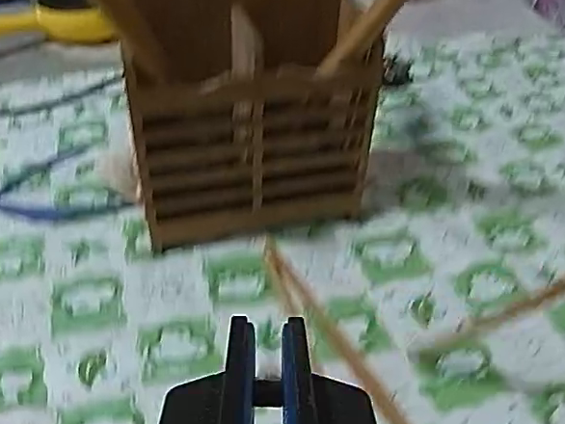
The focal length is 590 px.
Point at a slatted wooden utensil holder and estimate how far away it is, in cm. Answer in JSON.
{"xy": [246, 145], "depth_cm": 34.1}
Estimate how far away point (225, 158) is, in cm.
34.3
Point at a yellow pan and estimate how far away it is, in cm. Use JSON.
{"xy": [59, 11], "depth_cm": 63.5}
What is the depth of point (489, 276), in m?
0.351
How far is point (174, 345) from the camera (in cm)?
31.1
